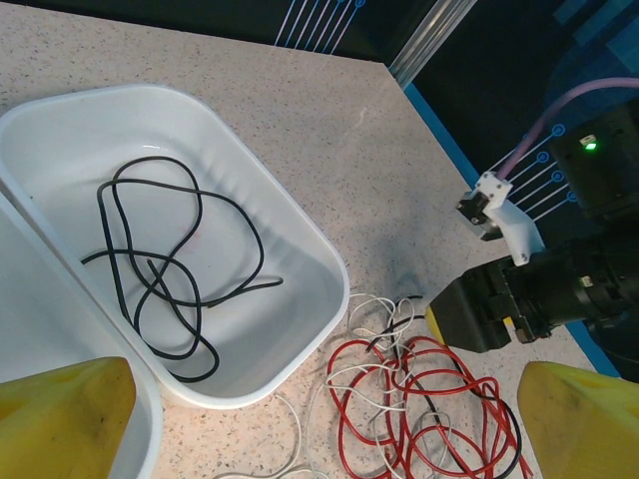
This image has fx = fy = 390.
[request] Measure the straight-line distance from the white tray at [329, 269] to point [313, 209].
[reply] Approx. 12.1 cm
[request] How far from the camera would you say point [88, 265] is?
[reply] Approx. 27.3 cm
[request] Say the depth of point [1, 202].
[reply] Approx. 21.1 cm
